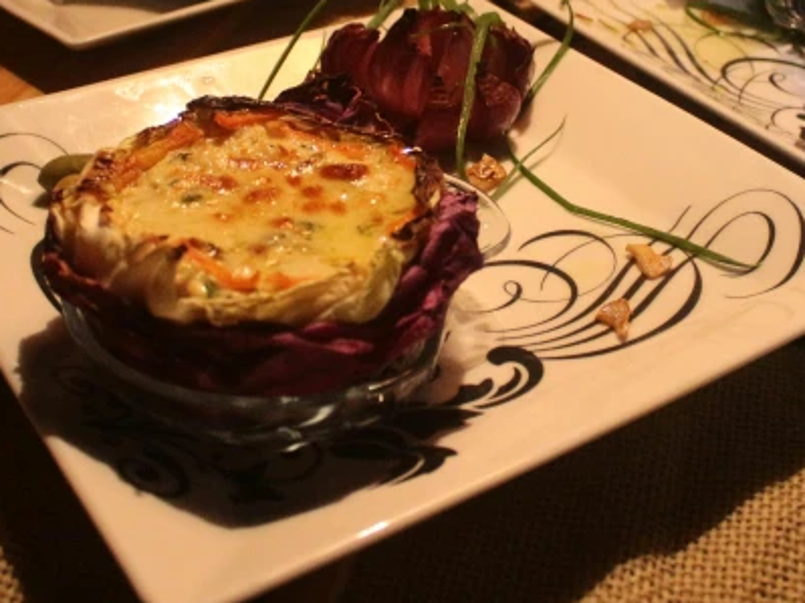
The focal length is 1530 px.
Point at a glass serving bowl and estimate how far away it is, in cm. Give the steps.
Pixel: (279, 410)
Edge pixels: (142, 410), (505, 245)
Apparent span = sqrt((505 - 142)^2 + (410 - 245)^2) = 399 px
Real span: about 10.6 cm
Distance = focal length * real span / apparent span = 1530 * 10.6 / 399 = 40.6 cm
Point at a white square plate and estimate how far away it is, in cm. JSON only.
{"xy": [485, 355], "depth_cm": 45.1}
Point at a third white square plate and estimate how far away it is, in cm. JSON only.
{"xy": [793, 79], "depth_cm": 62.6}
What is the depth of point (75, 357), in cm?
42.5
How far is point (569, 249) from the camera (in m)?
0.51
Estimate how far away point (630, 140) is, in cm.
54.7
